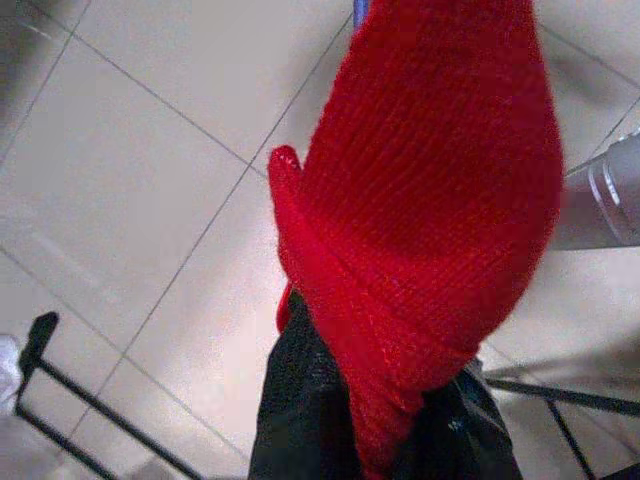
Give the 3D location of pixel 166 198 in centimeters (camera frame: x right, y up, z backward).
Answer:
(-34.6, 9.1, -89.6)

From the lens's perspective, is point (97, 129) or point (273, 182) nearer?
point (273, 182)

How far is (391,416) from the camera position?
0.181 ft

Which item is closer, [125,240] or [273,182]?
[273,182]

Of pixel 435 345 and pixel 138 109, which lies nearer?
pixel 435 345

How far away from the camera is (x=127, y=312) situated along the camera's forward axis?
919 mm

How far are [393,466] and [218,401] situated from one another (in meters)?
0.94

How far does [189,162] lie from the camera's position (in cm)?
88.6

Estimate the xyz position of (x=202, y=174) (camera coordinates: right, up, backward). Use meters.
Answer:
(-0.262, 0.142, -0.884)

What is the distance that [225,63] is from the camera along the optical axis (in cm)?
86.5

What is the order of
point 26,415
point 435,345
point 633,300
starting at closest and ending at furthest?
point 435,345
point 633,300
point 26,415

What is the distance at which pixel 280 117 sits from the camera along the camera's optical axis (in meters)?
0.85

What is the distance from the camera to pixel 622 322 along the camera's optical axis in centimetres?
75.6

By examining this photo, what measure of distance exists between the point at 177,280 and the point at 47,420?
0.49m

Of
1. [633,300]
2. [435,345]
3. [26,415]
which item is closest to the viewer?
[435,345]

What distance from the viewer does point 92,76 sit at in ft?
2.97

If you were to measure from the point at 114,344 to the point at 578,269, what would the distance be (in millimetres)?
1004

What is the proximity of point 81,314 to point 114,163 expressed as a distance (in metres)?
0.36

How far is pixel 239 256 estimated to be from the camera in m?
0.88

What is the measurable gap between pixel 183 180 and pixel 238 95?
0.22 meters

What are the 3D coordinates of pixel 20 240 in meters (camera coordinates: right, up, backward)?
(-0.716, -0.003, -0.949)

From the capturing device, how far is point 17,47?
3.041 feet

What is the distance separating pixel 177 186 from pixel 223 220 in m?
0.13
